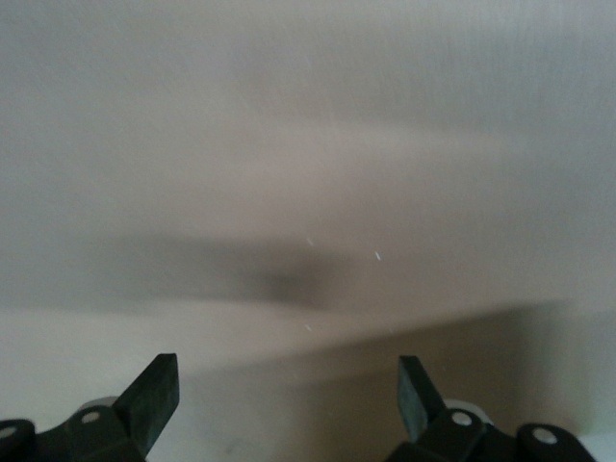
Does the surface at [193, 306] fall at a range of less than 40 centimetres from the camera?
Yes.
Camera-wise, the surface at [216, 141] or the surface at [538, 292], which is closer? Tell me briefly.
The surface at [216, 141], it seems.
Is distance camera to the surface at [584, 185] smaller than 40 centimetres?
Yes.
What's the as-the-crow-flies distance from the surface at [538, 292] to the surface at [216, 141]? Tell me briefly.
roughly 18.9 centimetres
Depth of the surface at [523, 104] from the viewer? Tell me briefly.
I'd say 15.4 centimetres.
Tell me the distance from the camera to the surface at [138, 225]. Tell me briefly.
17.0 centimetres, roughly.
